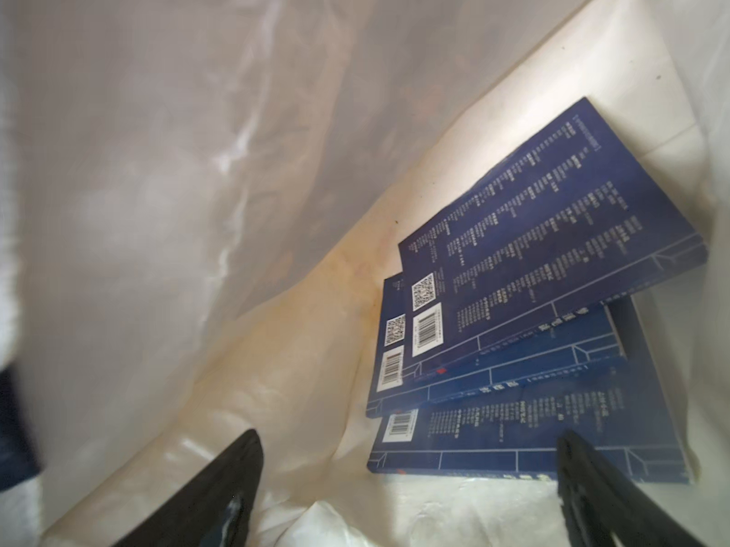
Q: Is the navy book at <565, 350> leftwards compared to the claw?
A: no
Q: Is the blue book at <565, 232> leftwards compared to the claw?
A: no
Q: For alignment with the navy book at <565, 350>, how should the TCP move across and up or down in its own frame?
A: right: 8.2 centimeters; down: 2.1 centimeters
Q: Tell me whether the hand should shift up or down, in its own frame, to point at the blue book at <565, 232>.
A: up
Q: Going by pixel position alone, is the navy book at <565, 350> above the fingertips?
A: yes
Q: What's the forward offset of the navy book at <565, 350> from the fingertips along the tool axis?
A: roughly 6.6 centimeters
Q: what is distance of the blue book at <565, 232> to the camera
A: roughly 18.3 centimeters
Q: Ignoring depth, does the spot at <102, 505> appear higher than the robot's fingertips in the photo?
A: no
